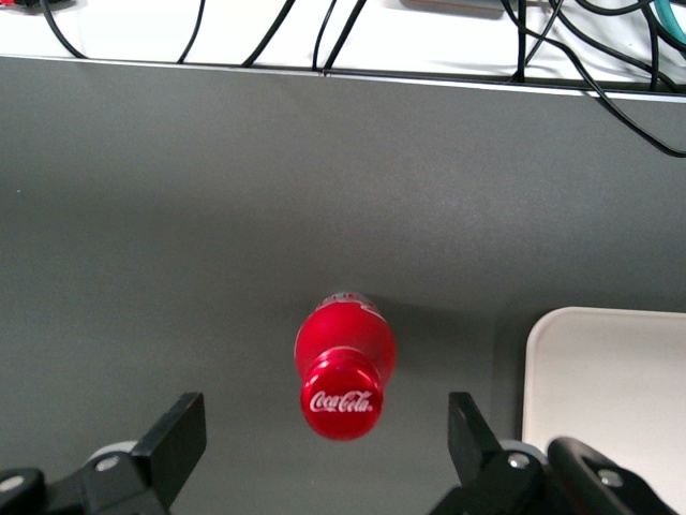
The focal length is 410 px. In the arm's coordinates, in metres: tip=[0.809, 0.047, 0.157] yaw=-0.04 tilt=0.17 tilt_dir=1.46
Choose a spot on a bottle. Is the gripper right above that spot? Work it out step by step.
Bottle: pixel (345, 349)
Spot straight below the gripper: (321, 400)
Offset right in the picture ≈ 0.009 m
Offset up in the picture ≈ 0.020 m
Picture right, in the arm's axes = (cos(yaw), sin(yaw)) = (cos(-0.04), sin(-0.04)) = (0.999, -0.040)
Picture up, in the arm's axes = (-sin(yaw), cos(yaw)) = (0.040, 0.999)
Move = offset right * picture right + offset up * picture up = 0.009 * (0.999, -0.040) + 0.020 * (0.040, 0.999) = (0.010, 0.020) m
New position = tip + move = (0.809, 0.047) + (0.010, 0.020) = (0.819, 0.067) m
Length of the move = sqrt(0.010^2 + 0.020^2) = 0.022 m
Lined up (within 0.02 m)? 0.022 >= 0.02, so no
